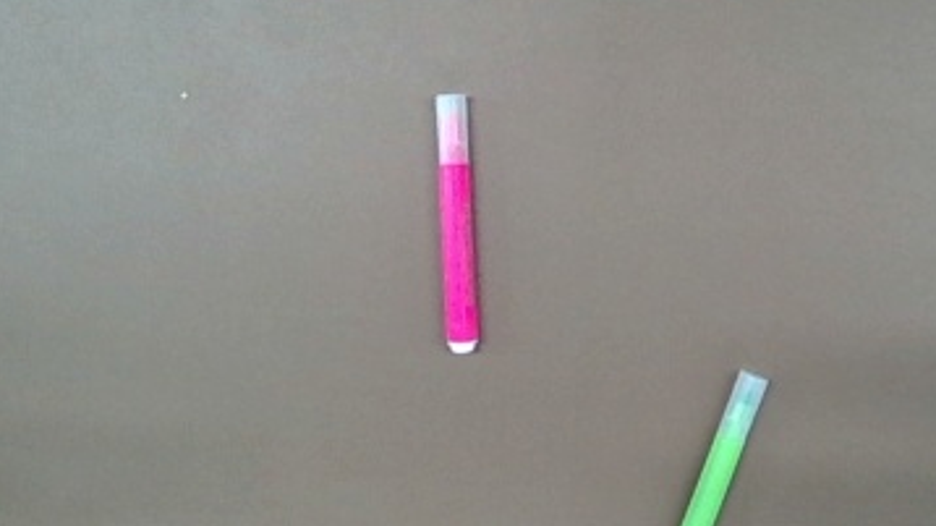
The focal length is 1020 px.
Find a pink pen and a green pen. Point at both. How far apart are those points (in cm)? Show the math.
Pink pen: at (453, 223), depth ~ 51.8 cm
Green pen: at (712, 493), depth ~ 52.6 cm
Offset in the image plane ~ 19.3 cm
Depth offset = 52.6 - 51.8 = 0.8 cm
Distance = sqrt(offset in the image plane**2 + depth offset**2) = sqrt(19.3**2 + 0.8**2) = 19.3 cm
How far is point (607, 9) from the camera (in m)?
0.511
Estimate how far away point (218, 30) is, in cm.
51.8
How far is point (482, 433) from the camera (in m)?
0.537
